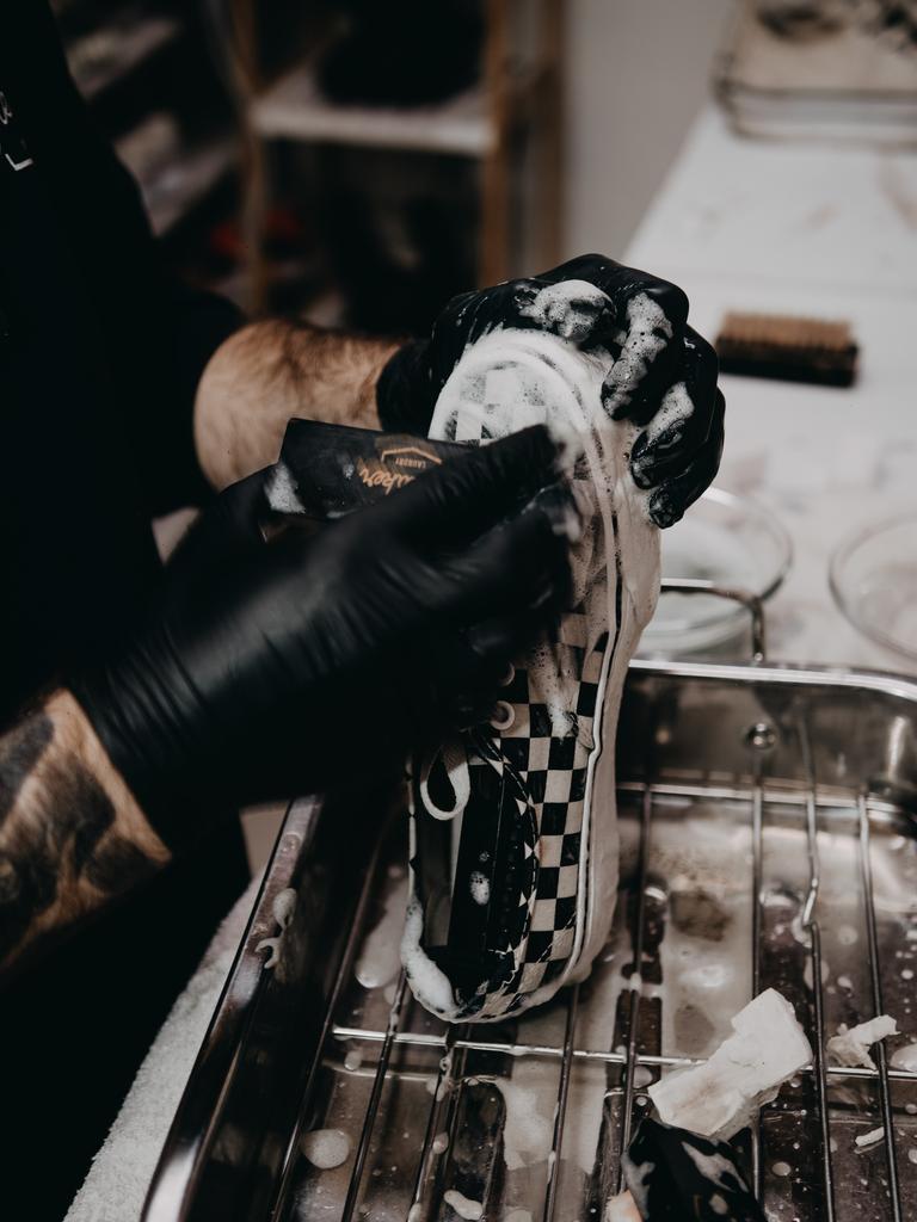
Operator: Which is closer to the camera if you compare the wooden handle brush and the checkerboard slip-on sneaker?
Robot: The checkerboard slip-on sneaker
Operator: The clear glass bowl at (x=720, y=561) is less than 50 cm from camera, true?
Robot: No
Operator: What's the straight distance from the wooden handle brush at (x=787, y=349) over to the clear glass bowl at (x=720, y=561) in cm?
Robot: ~23 cm
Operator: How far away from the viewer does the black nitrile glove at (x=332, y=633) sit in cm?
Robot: ~65 cm
